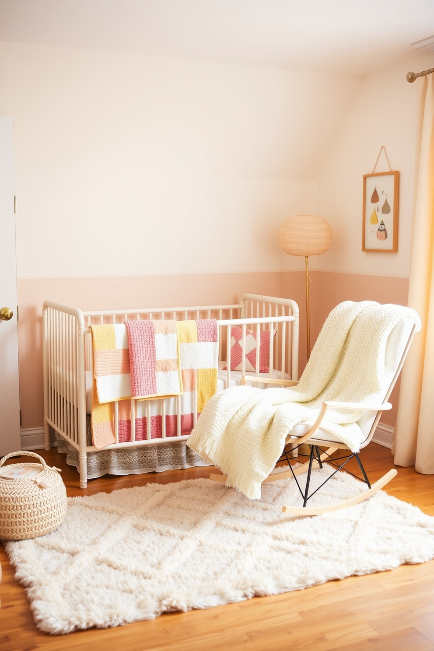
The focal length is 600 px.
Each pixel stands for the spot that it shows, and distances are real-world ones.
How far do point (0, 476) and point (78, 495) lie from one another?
0.46 m

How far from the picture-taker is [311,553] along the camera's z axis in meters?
2.09

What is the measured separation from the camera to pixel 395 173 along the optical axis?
3.19m

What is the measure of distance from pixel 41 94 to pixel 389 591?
2615mm

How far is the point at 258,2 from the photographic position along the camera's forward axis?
234 cm

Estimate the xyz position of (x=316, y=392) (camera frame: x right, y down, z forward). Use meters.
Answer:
(0.45, 0.30, 2.72)

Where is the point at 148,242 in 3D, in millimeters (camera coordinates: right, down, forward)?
(-389, -477, 3457)

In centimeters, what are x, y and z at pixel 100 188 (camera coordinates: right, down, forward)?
(-63, -74, 328)

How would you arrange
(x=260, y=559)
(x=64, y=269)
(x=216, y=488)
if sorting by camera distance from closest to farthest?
(x=260, y=559) < (x=216, y=488) < (x=64, y=269)

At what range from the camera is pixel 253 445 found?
2.35 meters

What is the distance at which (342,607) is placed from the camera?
1824mm

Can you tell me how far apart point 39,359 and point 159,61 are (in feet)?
5.43

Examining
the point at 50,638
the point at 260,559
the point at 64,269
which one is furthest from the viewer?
the point at 64,269

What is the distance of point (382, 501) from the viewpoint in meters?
2.51

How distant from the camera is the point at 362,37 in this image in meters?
2.75

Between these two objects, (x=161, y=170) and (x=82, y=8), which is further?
(x=161, y=170)

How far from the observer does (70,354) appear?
2.82m

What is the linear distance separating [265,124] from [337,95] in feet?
1.47

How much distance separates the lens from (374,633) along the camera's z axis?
5.58ft

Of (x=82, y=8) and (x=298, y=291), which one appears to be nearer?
(x=82, y=8)

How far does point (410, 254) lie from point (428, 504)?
1274mm

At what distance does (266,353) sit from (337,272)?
29.4 inches
